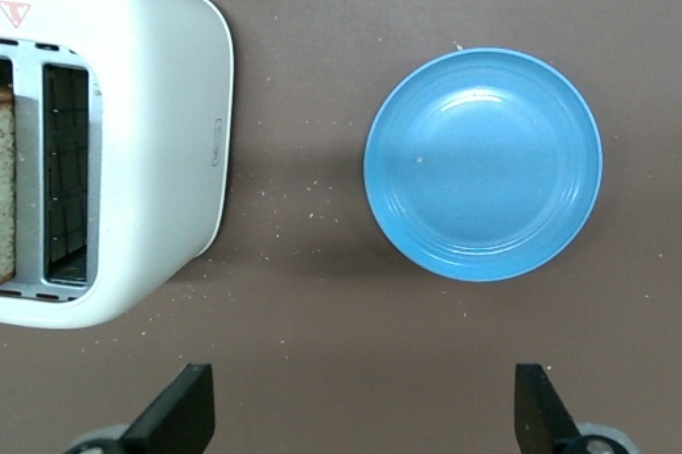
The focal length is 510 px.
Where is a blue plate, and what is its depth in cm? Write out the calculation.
Pixel: (483, 152)
Edge pixels: (364, 164), (602, 164)
Size in the image = 602 − 364 = 238 px
Real size ≈ 19.8 cm
Distance = focal length × real size / size in the image = 510 × 19.8 / 238 = 42.4 cm
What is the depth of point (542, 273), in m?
0.474
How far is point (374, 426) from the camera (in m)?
0.504
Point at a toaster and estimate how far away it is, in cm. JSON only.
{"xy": [113, 56], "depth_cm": 27.5}
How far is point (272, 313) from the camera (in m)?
0.479
